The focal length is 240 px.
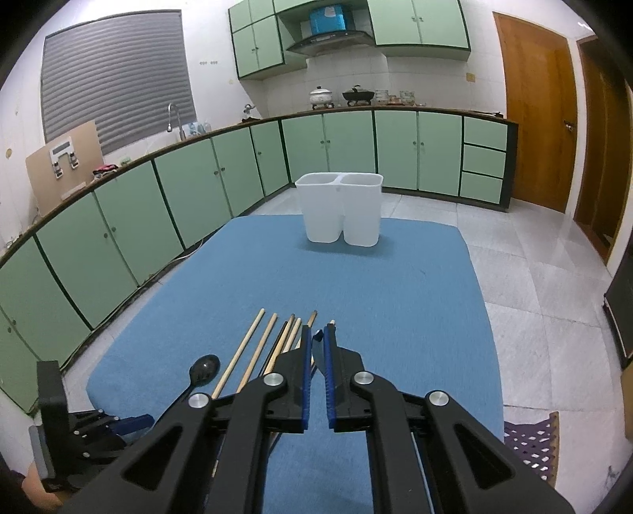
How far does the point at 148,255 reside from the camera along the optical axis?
4.240 ft

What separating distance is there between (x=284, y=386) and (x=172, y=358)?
0.297 metres

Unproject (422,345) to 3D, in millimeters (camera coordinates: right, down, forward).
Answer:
(127, 92, 262)

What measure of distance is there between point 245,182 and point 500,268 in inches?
77.40

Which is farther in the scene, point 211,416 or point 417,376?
point 417,376

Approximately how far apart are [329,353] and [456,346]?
0.761 feet

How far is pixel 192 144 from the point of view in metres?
1.358

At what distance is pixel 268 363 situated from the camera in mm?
269

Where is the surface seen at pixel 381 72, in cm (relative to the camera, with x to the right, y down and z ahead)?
(64.5, -196.3, 176.1)

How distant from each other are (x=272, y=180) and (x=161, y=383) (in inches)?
87.28

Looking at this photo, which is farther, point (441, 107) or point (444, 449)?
point (441, 107)

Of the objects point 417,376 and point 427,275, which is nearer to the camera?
point 417,376

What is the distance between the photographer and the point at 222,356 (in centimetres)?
28.6

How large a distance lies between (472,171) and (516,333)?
1387 millimetres

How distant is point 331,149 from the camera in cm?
204.7

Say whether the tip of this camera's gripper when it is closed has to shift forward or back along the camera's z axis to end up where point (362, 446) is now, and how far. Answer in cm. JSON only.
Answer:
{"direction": "forward", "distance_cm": 5.1}

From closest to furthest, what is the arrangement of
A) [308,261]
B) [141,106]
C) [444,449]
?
[444,449] → [308,261] → [141,106]

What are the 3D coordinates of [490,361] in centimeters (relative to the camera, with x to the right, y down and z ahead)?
(20.8, 11.1, 22.1)

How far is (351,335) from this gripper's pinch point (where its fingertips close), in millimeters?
174

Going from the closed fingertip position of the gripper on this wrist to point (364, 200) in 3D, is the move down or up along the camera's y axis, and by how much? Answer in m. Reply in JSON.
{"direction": "up", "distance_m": 0.150}

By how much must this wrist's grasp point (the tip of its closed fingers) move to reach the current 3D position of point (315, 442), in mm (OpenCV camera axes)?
(-2, 129, 60)

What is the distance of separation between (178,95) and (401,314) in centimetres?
246.7

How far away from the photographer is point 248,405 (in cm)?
6.5

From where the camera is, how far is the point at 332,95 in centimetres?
214.1

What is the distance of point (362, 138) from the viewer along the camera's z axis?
6.060 ft

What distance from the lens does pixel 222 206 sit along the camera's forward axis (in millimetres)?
1753

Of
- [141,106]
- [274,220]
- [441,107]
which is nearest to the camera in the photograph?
[274,220]
